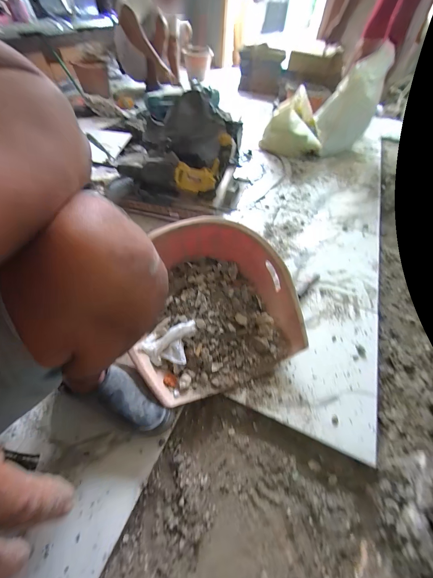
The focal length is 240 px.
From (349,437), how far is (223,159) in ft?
2.974

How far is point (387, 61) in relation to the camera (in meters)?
1.170

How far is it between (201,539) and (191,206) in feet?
2.876

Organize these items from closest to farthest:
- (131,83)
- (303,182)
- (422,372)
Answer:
(422,372), (303,182), (131,83)

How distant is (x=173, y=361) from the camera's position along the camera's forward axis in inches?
21.07

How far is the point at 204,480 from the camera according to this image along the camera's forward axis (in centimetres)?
47.0

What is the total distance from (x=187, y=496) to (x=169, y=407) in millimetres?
156

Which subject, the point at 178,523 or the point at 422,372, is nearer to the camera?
the point at 178,523

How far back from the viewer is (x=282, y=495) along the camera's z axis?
1.540 ft

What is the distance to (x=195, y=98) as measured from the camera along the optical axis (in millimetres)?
907

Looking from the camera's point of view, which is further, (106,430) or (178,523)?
(106,430)

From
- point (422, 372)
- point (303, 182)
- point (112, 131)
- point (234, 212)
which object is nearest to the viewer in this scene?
point (422, 372)

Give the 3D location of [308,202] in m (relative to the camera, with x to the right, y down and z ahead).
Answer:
(0.421, -0.396, 1.096)

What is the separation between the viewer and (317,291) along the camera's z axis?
76.0 centimetres

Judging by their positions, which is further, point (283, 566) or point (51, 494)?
point (283, 566)

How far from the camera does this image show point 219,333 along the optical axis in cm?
59.3

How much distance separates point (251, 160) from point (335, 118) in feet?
1.846

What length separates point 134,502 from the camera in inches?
16.59

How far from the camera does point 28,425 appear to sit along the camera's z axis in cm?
48.3

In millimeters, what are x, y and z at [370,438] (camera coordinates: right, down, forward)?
(324, 314, 503)

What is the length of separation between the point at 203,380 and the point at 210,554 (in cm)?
28.2

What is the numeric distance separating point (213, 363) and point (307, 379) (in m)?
0.231

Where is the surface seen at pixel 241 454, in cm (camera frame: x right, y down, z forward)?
(5.2, 35.0, 50.5)
